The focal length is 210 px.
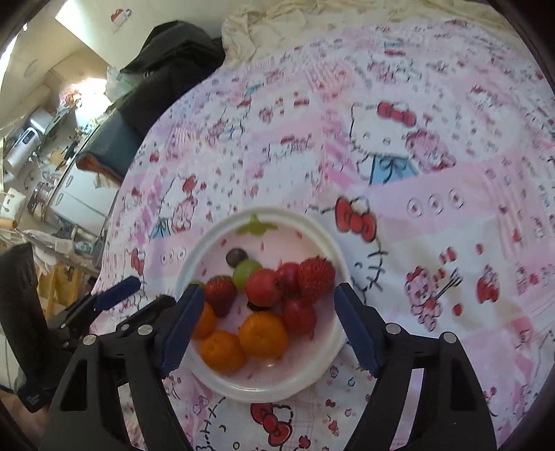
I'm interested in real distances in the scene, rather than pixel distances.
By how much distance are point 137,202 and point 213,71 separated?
863mm

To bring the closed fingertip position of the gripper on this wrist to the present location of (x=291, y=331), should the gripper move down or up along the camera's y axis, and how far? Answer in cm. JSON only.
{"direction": "down", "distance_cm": 4.8}

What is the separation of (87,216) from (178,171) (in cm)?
236.6

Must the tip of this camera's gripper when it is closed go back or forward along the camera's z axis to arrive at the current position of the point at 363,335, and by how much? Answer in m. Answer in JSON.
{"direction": "back", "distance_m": 0.057}

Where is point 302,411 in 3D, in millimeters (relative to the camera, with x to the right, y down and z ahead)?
(30, 159, 137)

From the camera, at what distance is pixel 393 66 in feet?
0.761

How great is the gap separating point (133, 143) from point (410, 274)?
652 millimetres

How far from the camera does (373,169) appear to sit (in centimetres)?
19.0

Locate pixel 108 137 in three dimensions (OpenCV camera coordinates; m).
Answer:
(-0.422, -0.243, 0.403)

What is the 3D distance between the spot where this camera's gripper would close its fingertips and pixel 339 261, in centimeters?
6.9

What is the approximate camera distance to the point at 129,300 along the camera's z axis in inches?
11.90

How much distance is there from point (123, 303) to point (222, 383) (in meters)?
0.263

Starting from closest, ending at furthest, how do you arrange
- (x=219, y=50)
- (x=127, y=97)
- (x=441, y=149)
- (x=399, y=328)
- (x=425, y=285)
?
(x=399, y=328), (x=425, y=285), (x=441, y=149), (x=127, y=97), (x=219, y=50)

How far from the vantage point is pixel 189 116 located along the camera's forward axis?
0.455m

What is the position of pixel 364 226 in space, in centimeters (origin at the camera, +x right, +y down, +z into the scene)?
(8.3, -0.4, 17.4)

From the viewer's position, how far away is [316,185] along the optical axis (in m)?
0.216

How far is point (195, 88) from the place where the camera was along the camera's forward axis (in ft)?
1.657

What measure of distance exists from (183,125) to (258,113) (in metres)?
0.212

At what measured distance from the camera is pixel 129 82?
70.8 centimetres

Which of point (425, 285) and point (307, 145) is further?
point (307, 145)

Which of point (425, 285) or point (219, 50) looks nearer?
point (425, 285)

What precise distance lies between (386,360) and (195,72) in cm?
114.0

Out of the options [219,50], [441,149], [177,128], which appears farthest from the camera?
[219,50]

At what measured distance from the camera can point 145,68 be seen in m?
0.712

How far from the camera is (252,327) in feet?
0.544

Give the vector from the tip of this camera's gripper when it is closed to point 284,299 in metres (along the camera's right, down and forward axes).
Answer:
(0.012, 0.022, 0.046)

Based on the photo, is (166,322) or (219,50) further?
(219,50)
